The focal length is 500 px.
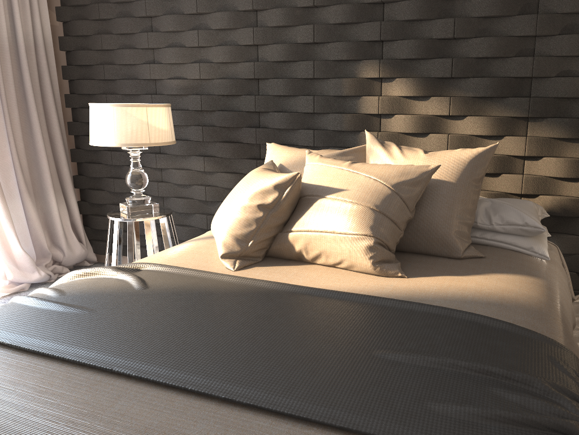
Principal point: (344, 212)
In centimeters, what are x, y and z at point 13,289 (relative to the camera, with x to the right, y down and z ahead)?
(-217, 50, 325)

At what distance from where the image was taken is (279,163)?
244 cm

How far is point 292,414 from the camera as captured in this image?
105 centimetres

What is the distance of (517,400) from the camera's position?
1.11 meters

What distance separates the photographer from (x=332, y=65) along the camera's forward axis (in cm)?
288

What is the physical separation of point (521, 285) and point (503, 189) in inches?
36.7

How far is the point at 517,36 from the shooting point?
2.52 meters

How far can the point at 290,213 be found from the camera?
2.05m

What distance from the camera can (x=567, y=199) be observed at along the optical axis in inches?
100

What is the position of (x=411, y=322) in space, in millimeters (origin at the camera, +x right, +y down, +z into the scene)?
(194, 316, 1438)

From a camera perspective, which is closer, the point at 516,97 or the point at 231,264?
the point at 231,264

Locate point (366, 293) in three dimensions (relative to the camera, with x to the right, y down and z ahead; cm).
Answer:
(7, 28, 171)

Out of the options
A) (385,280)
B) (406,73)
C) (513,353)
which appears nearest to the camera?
(513,353)

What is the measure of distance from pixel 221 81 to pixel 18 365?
7.29ft

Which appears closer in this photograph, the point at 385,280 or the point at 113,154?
the point at 385,280

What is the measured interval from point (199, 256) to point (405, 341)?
1104 mm

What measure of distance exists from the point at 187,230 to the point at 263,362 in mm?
2423

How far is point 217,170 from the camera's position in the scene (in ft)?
10.8

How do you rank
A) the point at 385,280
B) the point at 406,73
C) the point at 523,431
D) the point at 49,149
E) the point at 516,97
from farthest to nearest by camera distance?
1. the point at 49,149
2. the point at 406,73
3. the point at 516,97
4. the point at 385,280
5. the point at 523,431

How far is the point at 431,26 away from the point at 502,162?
816mm

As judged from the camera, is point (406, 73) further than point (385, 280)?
Yes

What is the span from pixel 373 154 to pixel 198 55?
1572 mm

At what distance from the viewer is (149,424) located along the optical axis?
1065mm
